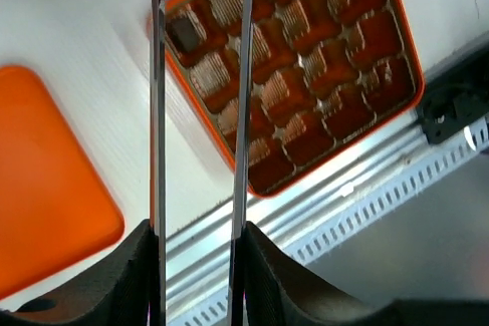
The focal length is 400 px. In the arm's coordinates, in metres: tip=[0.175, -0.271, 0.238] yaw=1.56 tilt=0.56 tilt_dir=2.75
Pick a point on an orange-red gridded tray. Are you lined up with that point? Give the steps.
Orange-red gridded tray: pixel (407, 98)
Going straight down, the gripper lands at: (142, 115)
Error right in the image ≈ 0.234 m
Error up in the image ≈ 0.016 m
Image right, in the arm's axes = (cos(yaw), sin(yaw)) = (cos(1.56), sin(1.56)) = (0.011, 1.000)
Image up, in the arm's axes = (-sin(yaw), cos(yaw)) = (-1.000, 0.011)
Move = error right × image right + error up × image up = 0.234 × (0.011, 1.000) + 0.016 × (-1.000, 0.011) = (-0.013, 0.234) m
Goal = tip + move = (0.175, -0.271) + (-0.013, 0.234) = (0.162, -0.037) m
Length of the move = √((-0.013)² + 0.234²) = 0.234 m
Lined up (within 0.02 m)? 0.234 ≥ 0.02, so no
